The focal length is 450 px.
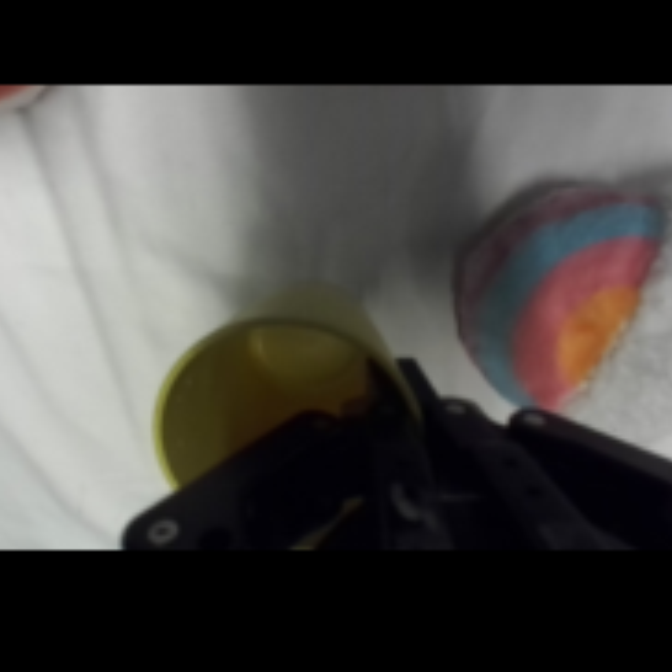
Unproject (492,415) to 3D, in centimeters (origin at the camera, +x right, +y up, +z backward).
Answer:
(8.8, -4.4, -25.7)

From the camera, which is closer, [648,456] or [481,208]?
[648,456]

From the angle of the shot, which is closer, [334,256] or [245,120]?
[245,120]

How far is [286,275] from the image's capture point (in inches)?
8.83

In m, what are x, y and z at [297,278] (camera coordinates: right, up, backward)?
(-0.020, 0.029, -0.225)

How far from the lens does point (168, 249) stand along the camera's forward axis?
218 millimetres

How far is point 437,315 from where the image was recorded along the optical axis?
234 mm

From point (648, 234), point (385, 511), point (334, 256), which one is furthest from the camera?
point (334, 256)

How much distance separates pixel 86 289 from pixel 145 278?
0.032 m

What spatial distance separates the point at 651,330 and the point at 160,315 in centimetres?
22.0

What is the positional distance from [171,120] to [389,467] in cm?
18.3

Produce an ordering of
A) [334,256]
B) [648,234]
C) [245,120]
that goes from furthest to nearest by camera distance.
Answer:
1. [334,256]
2. [245,120]
3. [648,234]

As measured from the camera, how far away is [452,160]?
0.207 meters

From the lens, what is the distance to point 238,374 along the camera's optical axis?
189 mm

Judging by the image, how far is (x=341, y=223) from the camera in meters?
0.216

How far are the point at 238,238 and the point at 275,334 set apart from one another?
52 mm

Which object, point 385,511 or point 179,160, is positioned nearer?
point 385,511

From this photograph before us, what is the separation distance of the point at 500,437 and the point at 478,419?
1.1cm

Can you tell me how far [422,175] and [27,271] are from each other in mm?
203

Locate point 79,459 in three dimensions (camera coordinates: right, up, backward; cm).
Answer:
(-15.2, -7.3, -26.2)

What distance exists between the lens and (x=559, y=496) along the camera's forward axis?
0.086m

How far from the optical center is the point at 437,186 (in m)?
0.211

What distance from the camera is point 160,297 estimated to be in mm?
227
